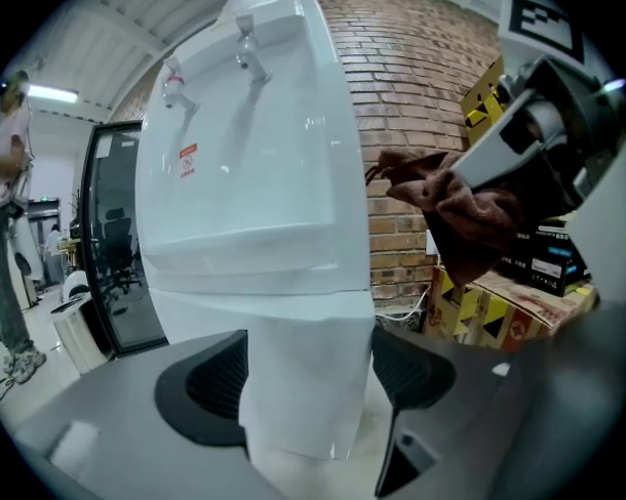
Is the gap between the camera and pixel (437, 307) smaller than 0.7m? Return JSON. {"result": true}
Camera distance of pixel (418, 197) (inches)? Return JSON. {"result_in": 4}
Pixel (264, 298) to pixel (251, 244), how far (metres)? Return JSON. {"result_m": 0.05}
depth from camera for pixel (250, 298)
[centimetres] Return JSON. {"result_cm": 13}
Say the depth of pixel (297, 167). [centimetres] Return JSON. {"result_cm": 14}
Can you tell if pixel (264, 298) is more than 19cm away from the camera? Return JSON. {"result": false}
